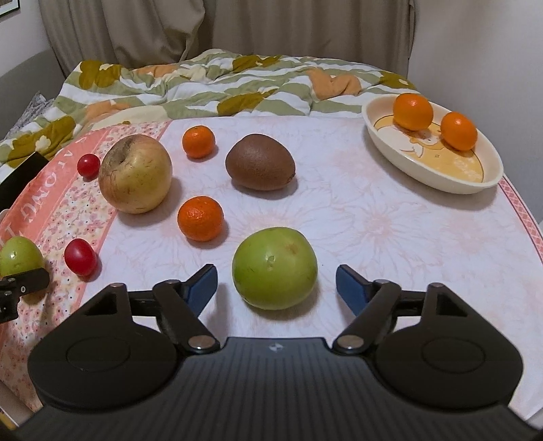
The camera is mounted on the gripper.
How much is the width of the kiwi located at (259, 163)?
A) 6.2 centimeters B) 16.1 centimeters C) 25.9 centimeters D) 10.0 centimeters
Answer:
A
Compare the depth of the kiwi located at (259, 163) and the cream oval bowl. Which is farther?
A) the cream oval bowl B) the kiwi
Answer:
A
Estimate the distance that separates the cream oval bowl located at (379, 108) and the kiwi located at (259, 163).
A) 21.1 centimeters B) 43.1 centimeters
Answer:
A
